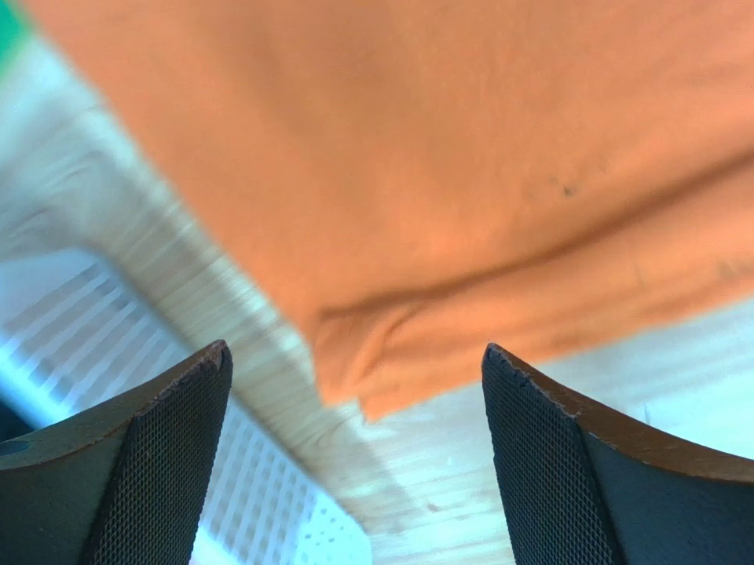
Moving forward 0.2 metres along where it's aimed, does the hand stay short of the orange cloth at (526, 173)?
No.
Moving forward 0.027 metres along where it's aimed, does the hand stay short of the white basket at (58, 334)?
Yes.
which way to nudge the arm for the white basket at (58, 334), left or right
My answer: left.
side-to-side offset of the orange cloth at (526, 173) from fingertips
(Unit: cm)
Approximately 6.9 centimetres right.
